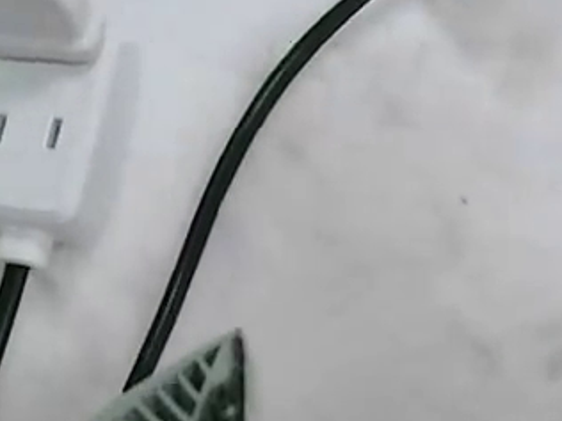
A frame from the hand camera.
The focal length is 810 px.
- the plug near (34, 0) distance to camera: 14.0 cm.
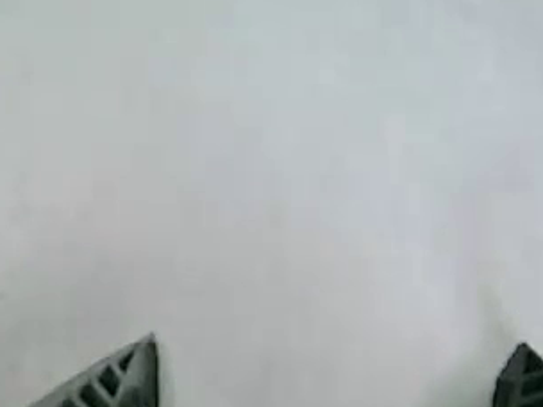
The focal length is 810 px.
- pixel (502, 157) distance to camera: 26.4 cm.
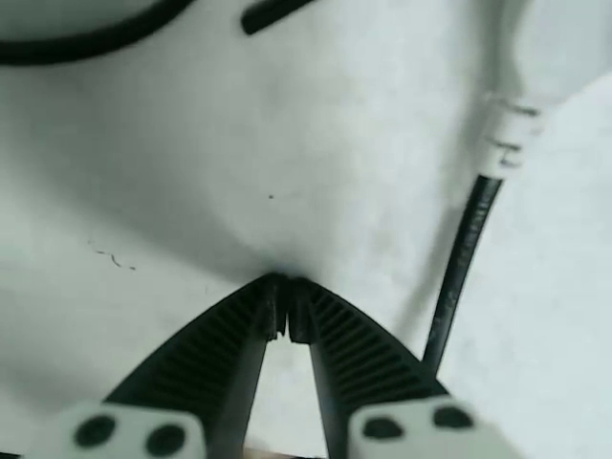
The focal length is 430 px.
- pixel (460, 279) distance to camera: 15.0 cm.
